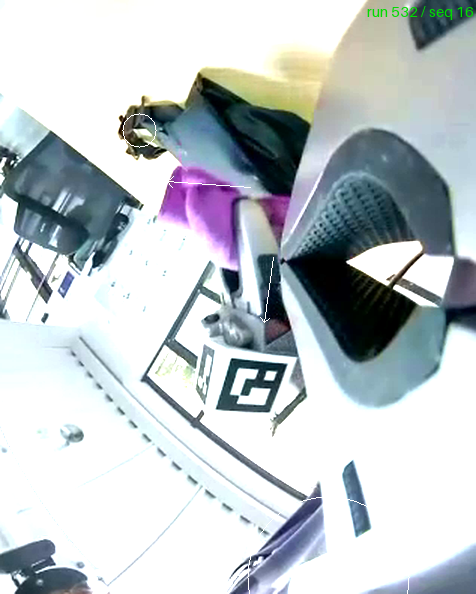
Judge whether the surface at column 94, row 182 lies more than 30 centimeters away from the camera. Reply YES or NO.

YES

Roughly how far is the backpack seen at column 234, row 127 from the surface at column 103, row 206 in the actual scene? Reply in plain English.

Roughly 93.1 centimeters.

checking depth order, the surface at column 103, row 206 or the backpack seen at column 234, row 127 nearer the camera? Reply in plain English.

The nearer one is the backpack seen at column 234, row 127.

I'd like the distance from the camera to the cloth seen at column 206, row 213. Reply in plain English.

Roughly 18.1 centimeters.

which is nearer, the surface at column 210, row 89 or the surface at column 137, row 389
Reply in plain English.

It's the surface at column 210, row 89.

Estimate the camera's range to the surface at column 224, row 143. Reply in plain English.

Around 20.6 centimeters.

